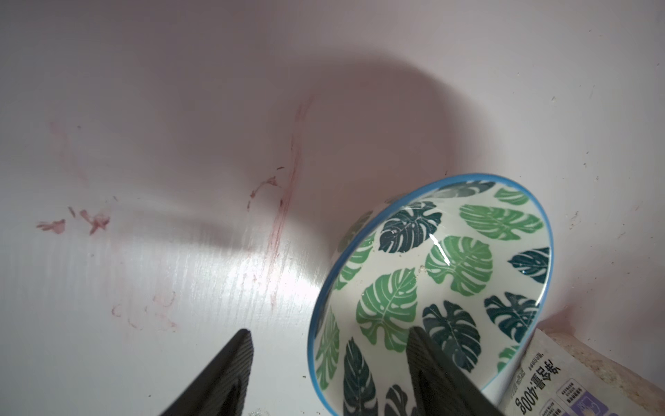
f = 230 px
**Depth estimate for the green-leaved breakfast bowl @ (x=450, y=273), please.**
14.8 centimetres.

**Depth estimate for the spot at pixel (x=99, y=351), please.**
11.9 centimetres.

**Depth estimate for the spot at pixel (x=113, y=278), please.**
11.1 centimetres.

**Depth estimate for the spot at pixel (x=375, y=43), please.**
11.3 centimetres.

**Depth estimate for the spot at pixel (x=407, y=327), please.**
15.0 centimetres.

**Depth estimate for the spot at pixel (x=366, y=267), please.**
14.1 centimetres.

